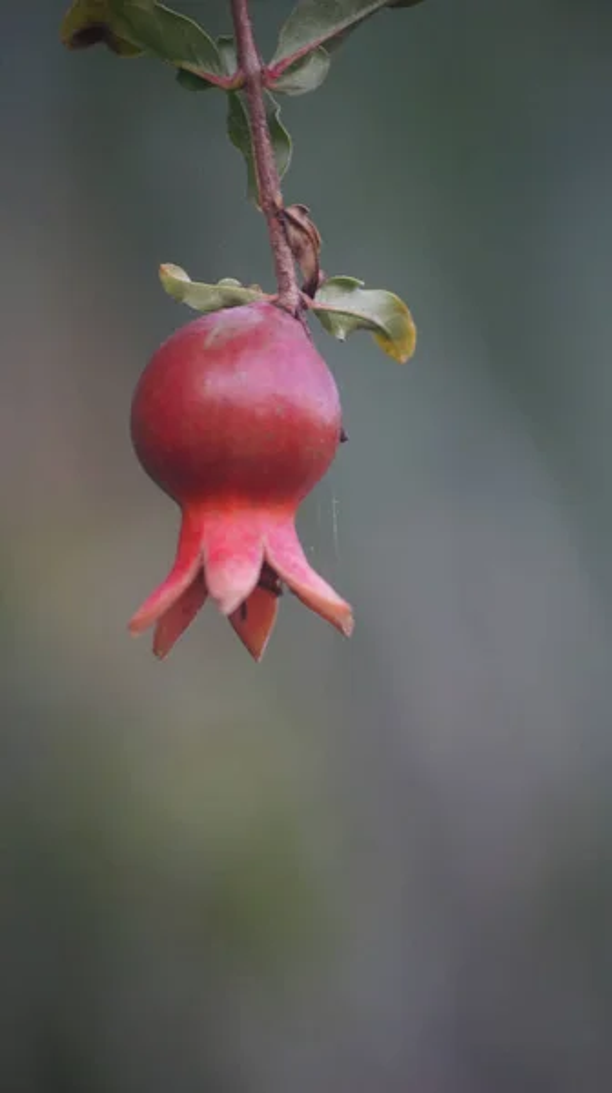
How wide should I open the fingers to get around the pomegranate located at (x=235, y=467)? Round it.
3 cm, roughly.
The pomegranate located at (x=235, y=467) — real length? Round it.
Around 6 cm long.
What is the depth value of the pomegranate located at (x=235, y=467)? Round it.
About 26 cm from the camera.
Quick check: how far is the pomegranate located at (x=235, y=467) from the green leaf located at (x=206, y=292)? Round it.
About 4 cm, straight-line.
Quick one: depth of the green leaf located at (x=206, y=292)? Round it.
The green leaf located at (x=206, y=292) sits about 28 cm away.
